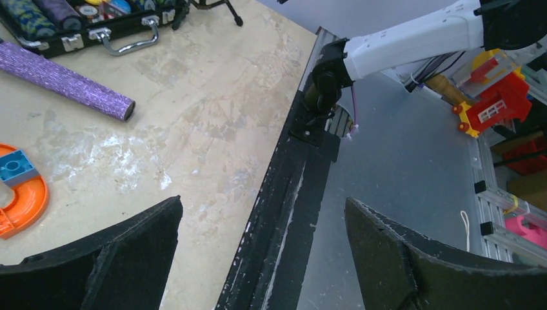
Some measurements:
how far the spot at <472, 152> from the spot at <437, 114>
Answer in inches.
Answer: approx 5.5 inches
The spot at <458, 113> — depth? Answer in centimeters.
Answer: 80.6 centimeters, roughly.
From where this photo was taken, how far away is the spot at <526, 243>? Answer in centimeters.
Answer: Approximately 62.2 centimeters.
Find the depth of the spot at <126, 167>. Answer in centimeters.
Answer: Looks like 40.8 centimeters.
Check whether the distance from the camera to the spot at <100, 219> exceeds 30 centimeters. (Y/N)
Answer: Y.
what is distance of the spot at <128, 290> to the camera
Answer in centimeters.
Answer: That's 9.2 centimeters.
